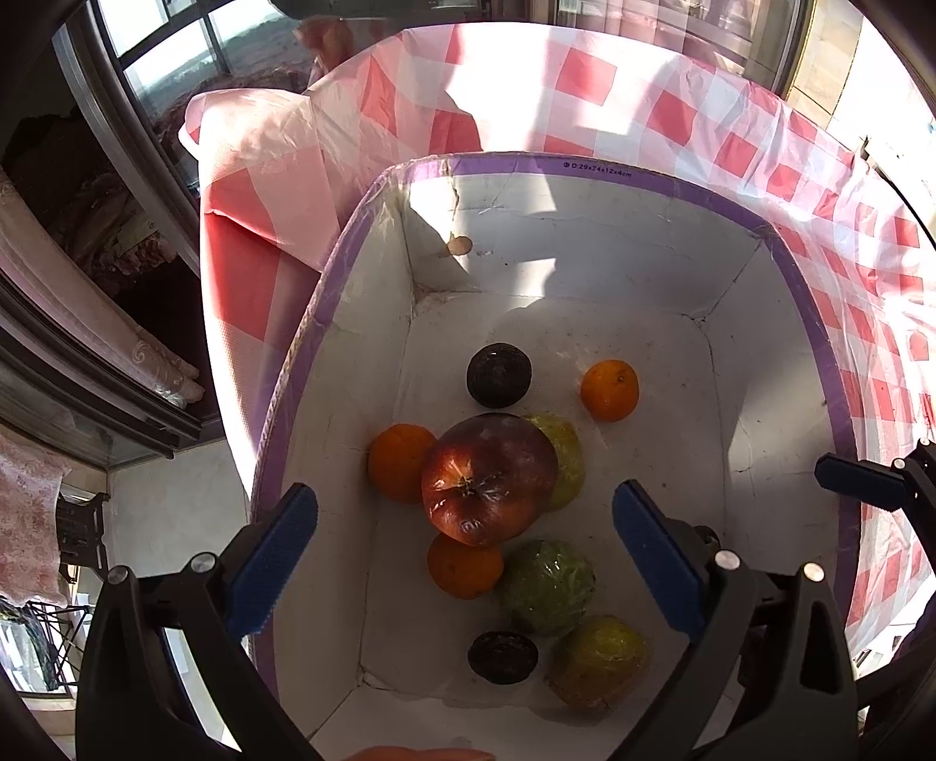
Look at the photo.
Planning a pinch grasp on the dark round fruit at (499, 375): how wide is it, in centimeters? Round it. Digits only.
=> 4
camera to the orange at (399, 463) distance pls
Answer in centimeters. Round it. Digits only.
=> 19
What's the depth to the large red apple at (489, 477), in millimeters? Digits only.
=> 146
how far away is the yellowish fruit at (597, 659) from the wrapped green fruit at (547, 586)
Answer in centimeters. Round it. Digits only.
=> 6
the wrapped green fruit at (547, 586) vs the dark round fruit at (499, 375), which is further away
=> dark round fruit
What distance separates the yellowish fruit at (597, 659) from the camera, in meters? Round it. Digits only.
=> 0.15
